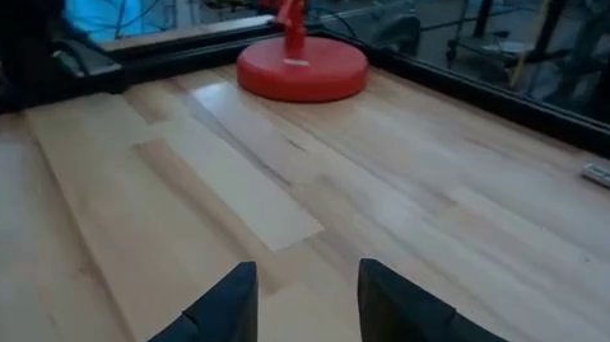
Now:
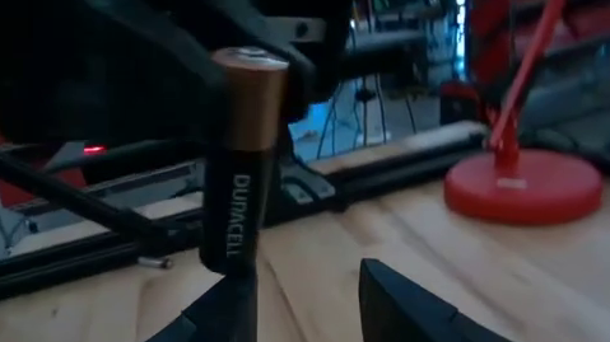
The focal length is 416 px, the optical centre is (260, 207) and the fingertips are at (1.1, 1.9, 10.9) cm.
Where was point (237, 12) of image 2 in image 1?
out of view
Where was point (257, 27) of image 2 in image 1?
out of view
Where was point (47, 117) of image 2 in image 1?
out of view
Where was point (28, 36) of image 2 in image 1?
out of view
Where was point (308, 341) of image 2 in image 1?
[76, 215]
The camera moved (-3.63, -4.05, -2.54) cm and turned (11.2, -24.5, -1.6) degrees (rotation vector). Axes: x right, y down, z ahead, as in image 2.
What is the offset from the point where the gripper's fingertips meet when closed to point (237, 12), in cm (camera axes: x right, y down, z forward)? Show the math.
Same point in image 1: out of view, so can't triangulate
Depth by eye ≈ 9.6 cm
Right of the camera = (x − centre x) × depth / focal length = (237 − 260) × 9.6 / 416 = -0.5 cm
Down from the camera = (y − centre y) × depth / focal length = (12 − 207) × 9.6 / 416 = -4.5 cm
From the fingertips = (right, down, depth) − fingertips = (-0.5, -4.5, 9.6) − (1.1, 1.9, 10.9) = (-1.6, -6.4, -1.3) cm
If I closed now, would that point be between the fingertips? no
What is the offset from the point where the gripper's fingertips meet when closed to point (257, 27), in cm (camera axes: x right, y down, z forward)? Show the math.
Same point in image 1: out of view, so can't triangulate
Depth by eye ≈ 9.1 cm
Right of the camera = (x − centre x) × depth / focal length = (257 − 260) × 9.1 / 416 = -0.1 cm
Down from the camera = (y − centre y) × depth / focal length = (27 − 207) × 9.1 / 416 = -3.9 cm
From the fingertips = (right, down, depth) − fingertips = (-0.1, -3.9, 9.1) − (1.1, 1.9, 10.9) = (-1.2, -5.8, -1.8) cm
If I closed now, would that point be between the fingertips? no
